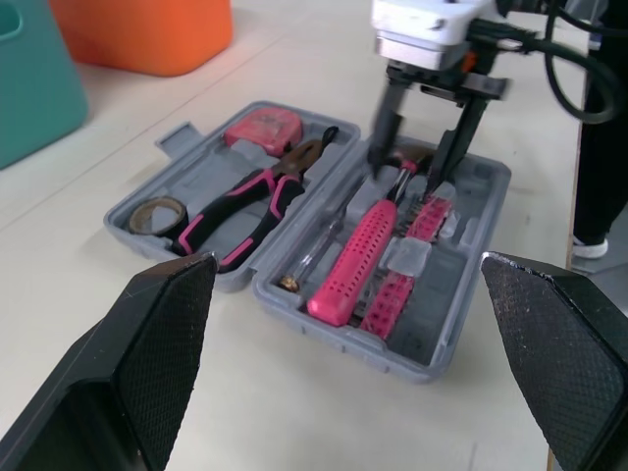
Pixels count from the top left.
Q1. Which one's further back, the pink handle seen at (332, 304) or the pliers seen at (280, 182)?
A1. The pliers.

